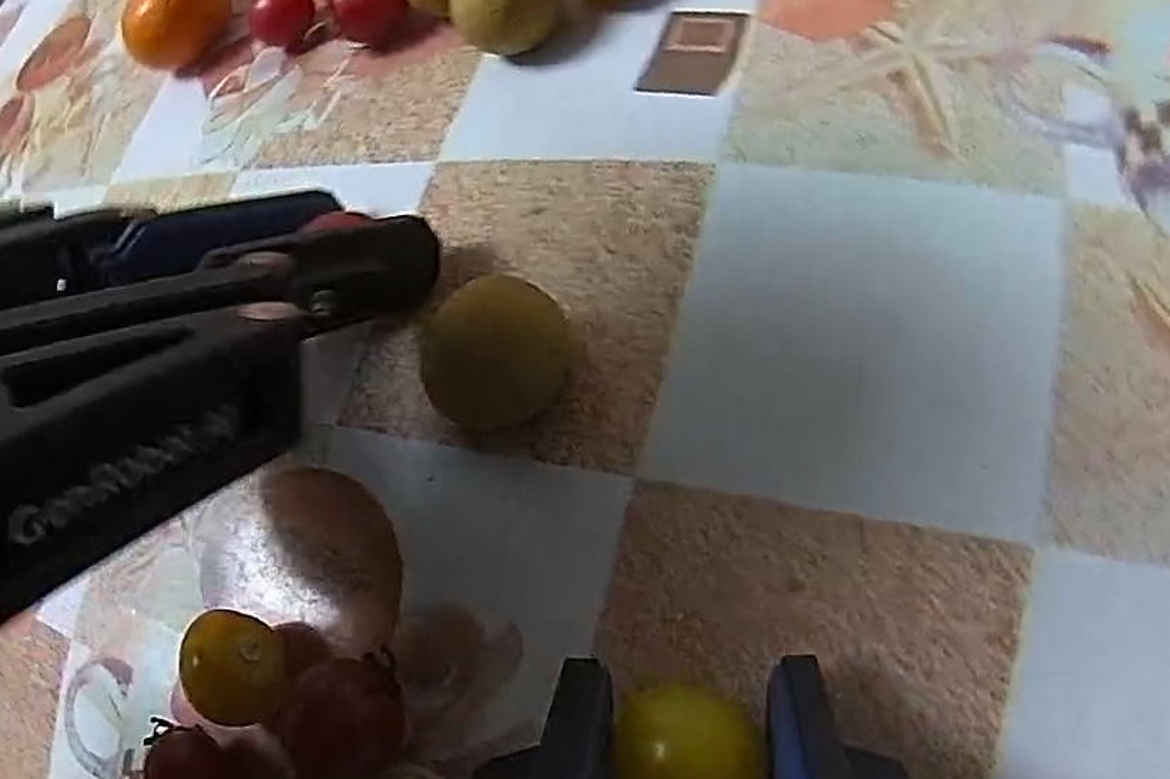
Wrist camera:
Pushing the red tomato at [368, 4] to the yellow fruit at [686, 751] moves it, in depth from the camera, closer
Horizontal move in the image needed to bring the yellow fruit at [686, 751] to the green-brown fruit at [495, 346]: left.
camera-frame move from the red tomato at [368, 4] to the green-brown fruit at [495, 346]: 49mm to the right, 97mm down and 50mm back
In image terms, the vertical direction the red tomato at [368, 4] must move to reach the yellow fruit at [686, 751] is down.
